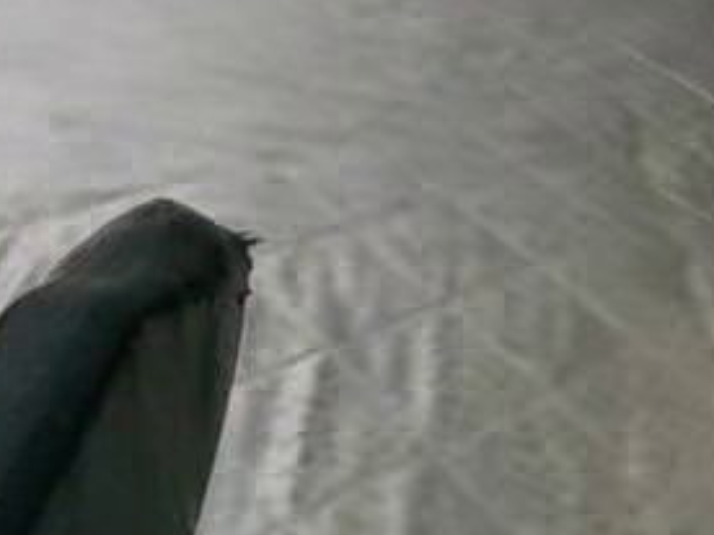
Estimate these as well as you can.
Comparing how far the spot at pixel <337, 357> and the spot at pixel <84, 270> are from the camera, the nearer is the spot at pixel <84, 270>.
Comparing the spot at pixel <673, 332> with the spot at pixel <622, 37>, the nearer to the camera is the spot at pixel <673, 332>.
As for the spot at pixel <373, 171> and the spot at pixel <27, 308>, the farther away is the spot at pixel <373, 171>.
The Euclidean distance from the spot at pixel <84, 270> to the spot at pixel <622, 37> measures 106 cm.
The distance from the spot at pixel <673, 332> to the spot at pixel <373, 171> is 26 cm.
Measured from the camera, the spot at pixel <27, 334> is 8 cm away.
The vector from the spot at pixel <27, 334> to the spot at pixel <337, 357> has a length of 57 cm.
